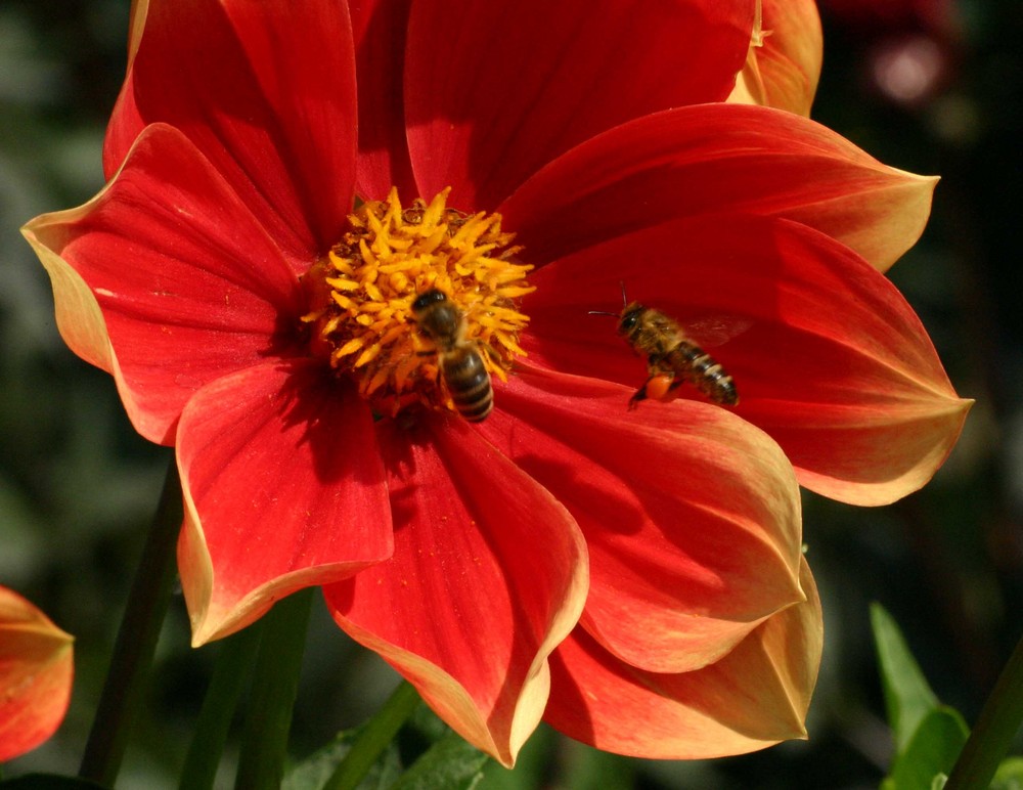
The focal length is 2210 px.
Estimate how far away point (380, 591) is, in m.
0.192
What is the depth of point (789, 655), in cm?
19.4
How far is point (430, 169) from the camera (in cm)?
21.4
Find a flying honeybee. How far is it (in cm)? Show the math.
Location: (670, 357)
Edge pixels: (591, 310), (734, 405)
Apparent span = √((734 - 591)² + (405 - 310)²) = 172 px
Real span ≈ 1.6 cm
Depth = focal length × real span / apparent span = 2210 × 1.6 / 172 = 20.6 cm
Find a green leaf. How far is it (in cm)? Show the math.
Location: (899, 679)
Edge pixels: (879, 604), (928, 786)
Apparent span = √((928 - 879)² + (786 - 604)²) = 188 px
Real span ≈ 1.8 cm
Depth = focal length × real span / apparent span = 2210 × 1.8 / 188 = 21.2 cm
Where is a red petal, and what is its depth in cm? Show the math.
Location: (781, 348)
Edge pixels: (563, 259), (962, 425)
Apparent span = √((962 - 563)² + (425 - 259)²) = 432 px
Real span ≈ 4.0 cm
Depth = focal length × real span / apparent span = 2210 × 4.0 / 432 = 20.5 cm
